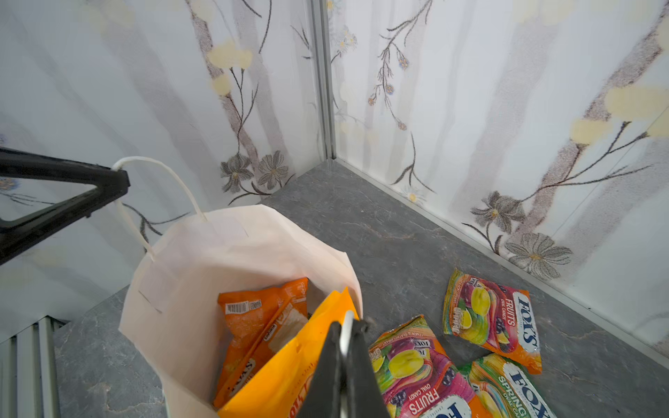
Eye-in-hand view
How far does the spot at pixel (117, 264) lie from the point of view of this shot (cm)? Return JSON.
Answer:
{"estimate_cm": 48.8}
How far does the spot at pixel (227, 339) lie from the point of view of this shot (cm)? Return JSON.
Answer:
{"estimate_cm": 30.4}
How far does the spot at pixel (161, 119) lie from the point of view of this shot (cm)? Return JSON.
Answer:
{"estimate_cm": 44.1}
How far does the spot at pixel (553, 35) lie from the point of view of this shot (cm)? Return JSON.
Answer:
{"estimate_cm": 31.9}
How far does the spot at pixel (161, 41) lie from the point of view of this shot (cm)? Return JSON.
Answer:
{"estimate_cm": 39.5}
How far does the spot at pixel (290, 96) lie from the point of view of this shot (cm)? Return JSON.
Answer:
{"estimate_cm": 60.6}
